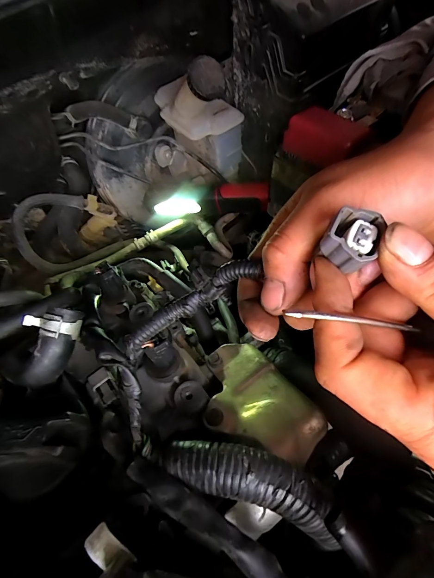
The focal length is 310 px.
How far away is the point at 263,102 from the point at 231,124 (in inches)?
1.56

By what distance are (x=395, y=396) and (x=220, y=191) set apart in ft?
1.000

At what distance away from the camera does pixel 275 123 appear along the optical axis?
13.23 inches

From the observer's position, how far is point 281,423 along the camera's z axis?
8.74 inches

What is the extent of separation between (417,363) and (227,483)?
4.58 inches

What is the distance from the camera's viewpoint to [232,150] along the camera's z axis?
0.373m

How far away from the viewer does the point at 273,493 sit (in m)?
0.167

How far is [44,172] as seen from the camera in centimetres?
41.0

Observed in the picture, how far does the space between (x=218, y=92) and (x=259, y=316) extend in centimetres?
23.6

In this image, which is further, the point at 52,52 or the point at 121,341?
the point at 121,341

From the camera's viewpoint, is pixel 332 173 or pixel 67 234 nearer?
pixel 332 173

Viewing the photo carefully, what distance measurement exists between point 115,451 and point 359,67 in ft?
1.256

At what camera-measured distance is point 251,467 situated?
17.0 cm

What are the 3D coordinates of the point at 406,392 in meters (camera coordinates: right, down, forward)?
(0.065, 0.036, 0.107)

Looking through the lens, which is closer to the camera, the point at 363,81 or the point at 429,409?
the point at 429,409

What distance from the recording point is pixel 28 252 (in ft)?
1.235

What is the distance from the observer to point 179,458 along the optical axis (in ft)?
0.581

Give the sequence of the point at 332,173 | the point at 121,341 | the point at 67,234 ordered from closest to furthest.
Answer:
the point at 332,173 → the point at 121,341 → the point at 67,234

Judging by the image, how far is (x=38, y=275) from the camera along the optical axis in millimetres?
374

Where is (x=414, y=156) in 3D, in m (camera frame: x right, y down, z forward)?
(0.087, -0.058, 0.137)

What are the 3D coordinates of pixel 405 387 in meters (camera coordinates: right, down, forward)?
(0.066, 0.034, 0.108)

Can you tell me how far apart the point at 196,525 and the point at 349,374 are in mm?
116

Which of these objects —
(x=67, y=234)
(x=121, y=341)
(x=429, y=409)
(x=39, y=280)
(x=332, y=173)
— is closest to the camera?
(x=429, y=409)
